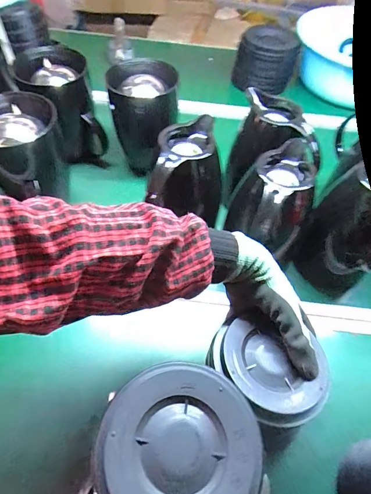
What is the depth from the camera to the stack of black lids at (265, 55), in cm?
81.9
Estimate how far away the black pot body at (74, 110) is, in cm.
62.8
